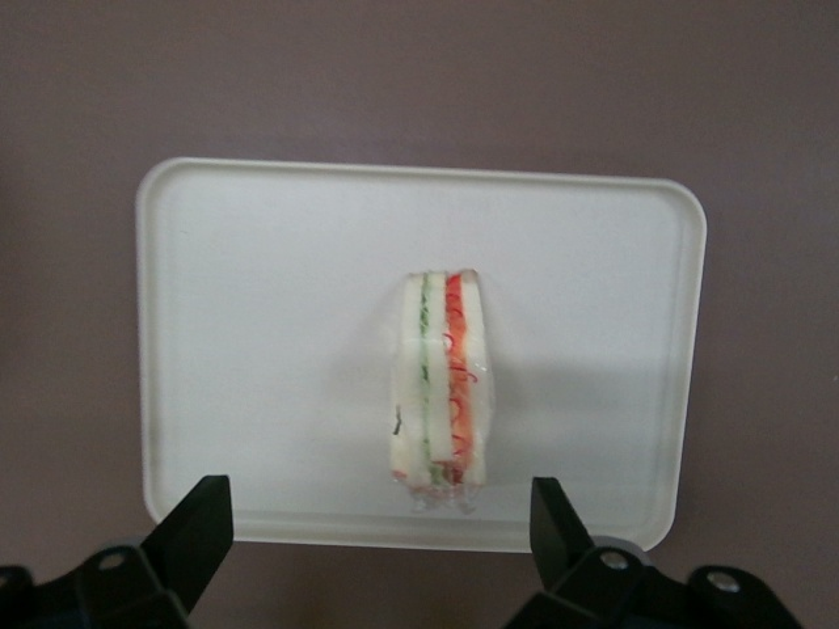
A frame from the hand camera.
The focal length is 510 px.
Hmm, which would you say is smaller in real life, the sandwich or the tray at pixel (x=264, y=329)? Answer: The sandwich.
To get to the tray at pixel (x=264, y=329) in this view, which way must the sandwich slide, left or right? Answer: Left.
